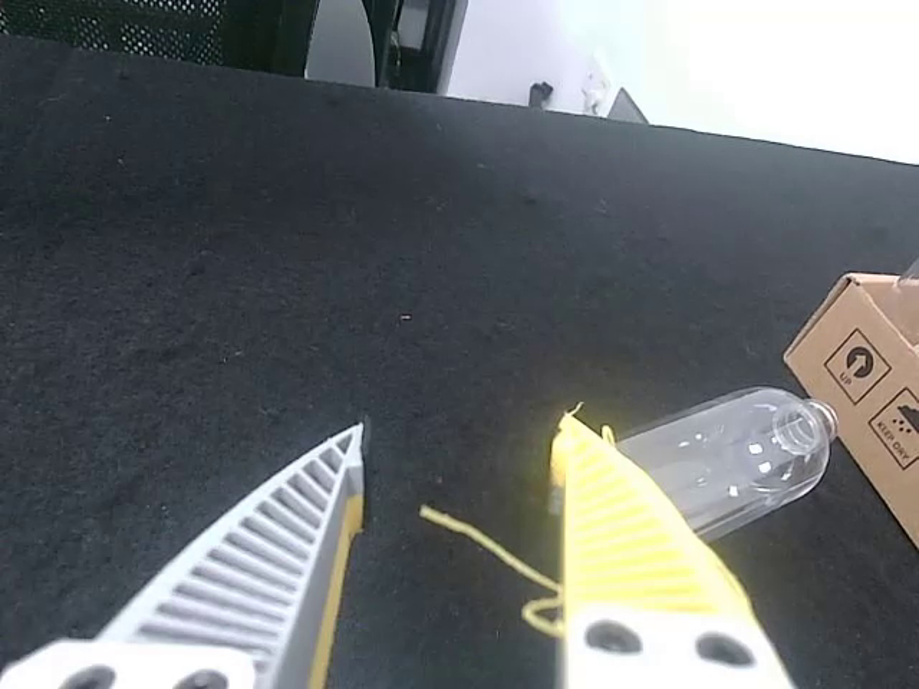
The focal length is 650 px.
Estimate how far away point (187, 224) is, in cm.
27.9
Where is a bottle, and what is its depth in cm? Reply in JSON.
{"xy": [738, 455], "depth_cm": 24.0}
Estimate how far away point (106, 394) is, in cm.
21.5
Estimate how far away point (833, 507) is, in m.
0.251
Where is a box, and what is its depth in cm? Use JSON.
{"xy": [850, 358], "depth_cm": 26.9}
